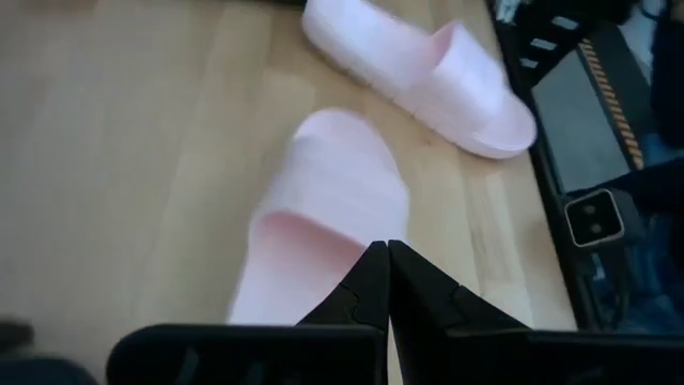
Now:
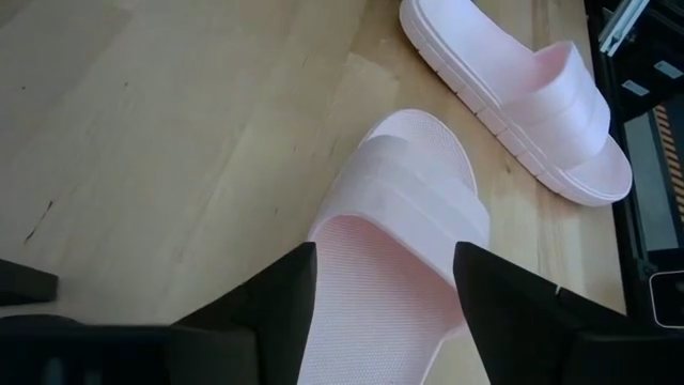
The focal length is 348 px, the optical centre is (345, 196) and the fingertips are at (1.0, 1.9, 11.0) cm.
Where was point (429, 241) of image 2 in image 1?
[350, 220]
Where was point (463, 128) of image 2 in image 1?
[381, 116]
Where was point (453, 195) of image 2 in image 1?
[370, 176]
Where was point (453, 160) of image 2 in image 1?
[371, 146]
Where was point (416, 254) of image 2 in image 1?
[340, 233]
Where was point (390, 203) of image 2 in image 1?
[311, 196]
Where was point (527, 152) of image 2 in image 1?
[441, 124]
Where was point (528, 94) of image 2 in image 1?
[427, 74]
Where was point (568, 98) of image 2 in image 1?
[459, 70]
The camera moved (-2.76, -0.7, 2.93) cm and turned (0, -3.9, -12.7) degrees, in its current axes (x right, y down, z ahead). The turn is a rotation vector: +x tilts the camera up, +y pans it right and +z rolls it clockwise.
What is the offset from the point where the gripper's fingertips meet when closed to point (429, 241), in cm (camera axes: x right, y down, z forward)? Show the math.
Match in image 1: (350, 220)
Lens distortion: small
Without the rotation = (350, 220) rotated by (0, 3.9, 12.7) degrees = (368, 223)
Shift in x = 368 - 429 = -61 px
Pixels from centre = 368 - 345 = 23 px
Depth = (focal length * move right - pixels from centre * move ahead) / shift = (348 * (-2.76) - 23 * 2.93) / (-61) = (-960.48 - 67.39) / (-61) = -1027.87 / (-61) = 16.9 cm
Right of the camera = (x - centre x) * depth / focal length = (429 - 345) * 16.9 / 348 = 4.1 cm
Down from the camera = (y - centre y) * depth / focal length = (241 - 196) * 16.9 / 348 = 2.2 cm
From the fingertips = (right, down, depth) - fingertips = (4.1, 2.2, 16.9) - (1.0, 1.9, 11.0) = (3.1, 0.3, 5.9) cm
If I closed now, would that point be between the fingertips? no
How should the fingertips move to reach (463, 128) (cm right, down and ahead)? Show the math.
Match in image 1: (381, 116)
Lens distortion: small
Without the rotation = (381, 116) rotated by (0, 3.9, 12.7) degrees = (422, 128)
Shift in x = 422 - 463 = -41 px
Pixels from centre = 422 - 345 = 77 px
Depth = (focal length * move right - pixels from centre * move ahead) / shift = (348 * (-2.76) - 77 * 2.93) / (-41) = (-960.48 - 225.61) / (-41) = -1186.09 / (-41) = 28.9 cm
Right of the camera = (x - centre x) * depth / focal length = (463 - 345) * 28.9 / 348 = 9.8 cm
Down from the camera = (y - centre y) * depth / focal length = (128 - 196) * 28.9 / 348 = -5.6 cm
From the fingertips = (right, down, depth) - fingertips = (9.8, -5.6, 28.9) - (1.0, 1.9, 11.0) = (8.8, -7.5, 17.9) cm
If I closed now, would that point be between the fingertips? no
